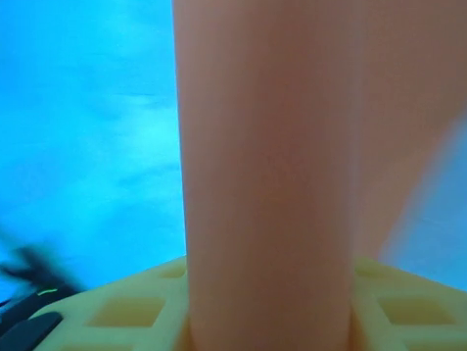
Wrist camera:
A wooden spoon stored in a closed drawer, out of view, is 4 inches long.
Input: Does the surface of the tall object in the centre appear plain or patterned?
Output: Plain, with no visible pattern
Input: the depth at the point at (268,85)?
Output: Roughly 5.0 cm from the viewpoint.
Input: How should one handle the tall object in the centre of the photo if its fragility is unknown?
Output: With a gentle, steady grip
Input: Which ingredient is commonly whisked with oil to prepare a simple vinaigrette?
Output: Vinegar
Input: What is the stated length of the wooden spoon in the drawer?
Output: The wooden spoon is stated to be 4 inches long.
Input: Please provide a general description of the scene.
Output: A tall, pinkish-brown object fills the centre of a blurry close-up view, with pale yellow gripper parts at the bottom. Behind it are a bright blue area on the left and a brownish area on the right. Some dark shapes are visible at the lower left.
